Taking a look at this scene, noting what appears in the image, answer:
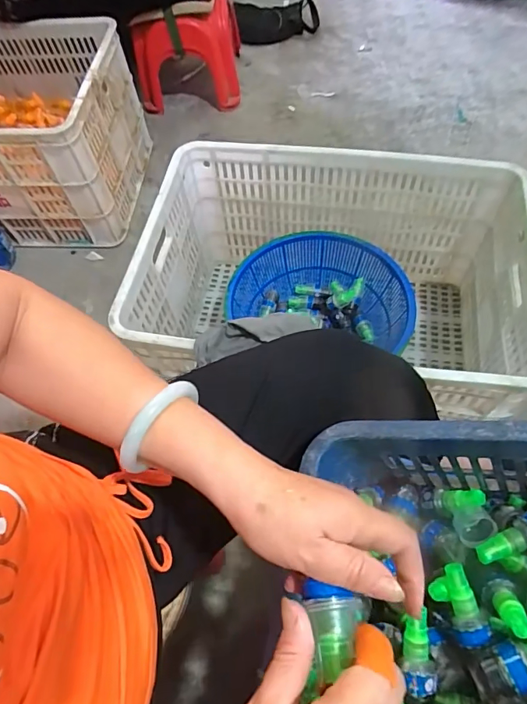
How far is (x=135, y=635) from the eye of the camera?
0.321 metres

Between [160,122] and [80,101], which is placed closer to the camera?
[80,101]

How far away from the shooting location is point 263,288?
3.171 ft

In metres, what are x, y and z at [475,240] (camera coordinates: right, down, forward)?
(0.423, -0.223, 0.883)

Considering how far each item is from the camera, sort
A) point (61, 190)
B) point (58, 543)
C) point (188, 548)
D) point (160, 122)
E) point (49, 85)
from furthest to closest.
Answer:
point (160, 122)
point (49, 85)
point (61, 190)
point (188, 548)
point (58, 543)

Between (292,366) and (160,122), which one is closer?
(292,366)

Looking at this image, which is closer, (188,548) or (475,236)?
(188,548)

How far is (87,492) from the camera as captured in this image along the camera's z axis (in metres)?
0.360

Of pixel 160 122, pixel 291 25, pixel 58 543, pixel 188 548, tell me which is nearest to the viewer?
pixel 58 543

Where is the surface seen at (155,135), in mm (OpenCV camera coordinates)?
(-315, -633, 1327)

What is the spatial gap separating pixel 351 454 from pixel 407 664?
162 mm

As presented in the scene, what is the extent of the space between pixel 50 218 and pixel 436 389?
3.029ft

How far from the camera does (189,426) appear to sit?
0.297 metres

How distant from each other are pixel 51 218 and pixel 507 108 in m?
1.319

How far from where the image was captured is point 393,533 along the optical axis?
0.862 ft

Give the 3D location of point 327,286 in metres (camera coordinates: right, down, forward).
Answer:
(0.141, -0.143, 0.973)

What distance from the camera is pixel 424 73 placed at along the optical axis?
55.21 inches

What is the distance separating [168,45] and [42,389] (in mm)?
1228

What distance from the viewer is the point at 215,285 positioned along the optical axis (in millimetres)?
1032

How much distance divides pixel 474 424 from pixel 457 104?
1334 millimetres

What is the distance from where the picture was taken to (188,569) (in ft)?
1.495

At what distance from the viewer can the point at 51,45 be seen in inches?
41.81

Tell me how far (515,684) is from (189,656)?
1.767ft
